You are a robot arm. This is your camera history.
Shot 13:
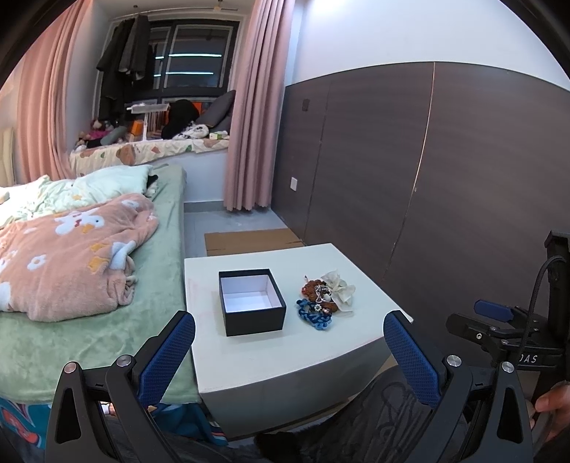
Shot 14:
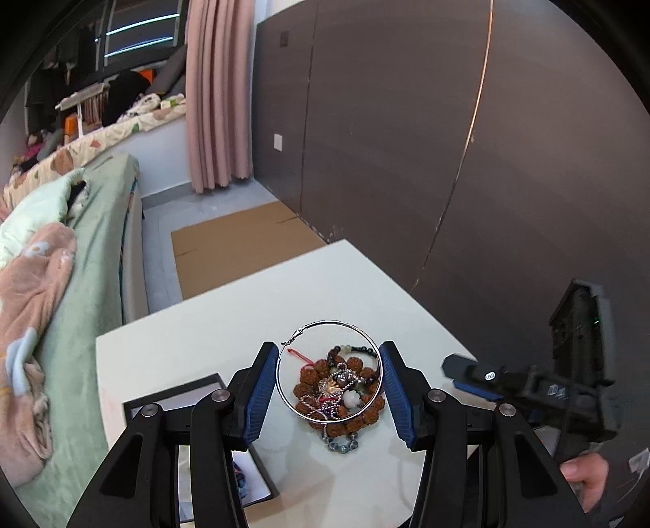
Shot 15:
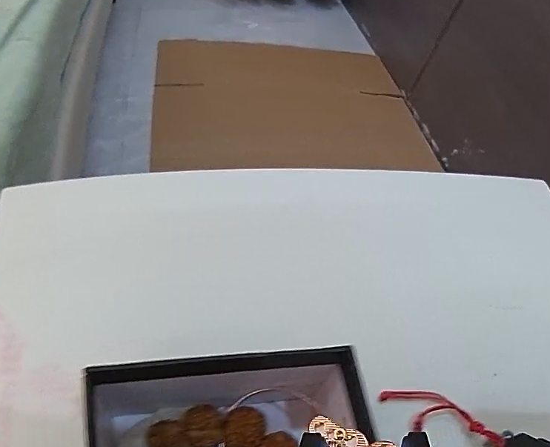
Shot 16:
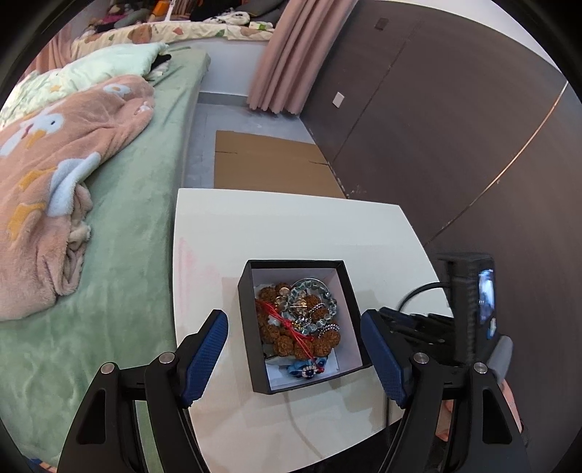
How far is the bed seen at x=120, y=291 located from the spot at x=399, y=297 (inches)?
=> 14.5
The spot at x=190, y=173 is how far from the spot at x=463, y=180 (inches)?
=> 42.6
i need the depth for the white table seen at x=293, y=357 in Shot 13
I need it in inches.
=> 12.6
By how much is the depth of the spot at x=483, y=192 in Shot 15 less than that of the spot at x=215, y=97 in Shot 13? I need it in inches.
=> 76.1
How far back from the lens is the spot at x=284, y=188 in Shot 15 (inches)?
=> 11.6
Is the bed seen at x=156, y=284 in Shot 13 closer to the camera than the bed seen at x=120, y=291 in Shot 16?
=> no
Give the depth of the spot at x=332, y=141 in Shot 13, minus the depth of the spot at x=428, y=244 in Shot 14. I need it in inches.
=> 20.8
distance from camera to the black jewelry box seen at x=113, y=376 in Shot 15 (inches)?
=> 5.8
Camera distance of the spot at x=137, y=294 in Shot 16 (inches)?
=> 7.4
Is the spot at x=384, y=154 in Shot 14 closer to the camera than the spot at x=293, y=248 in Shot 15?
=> no
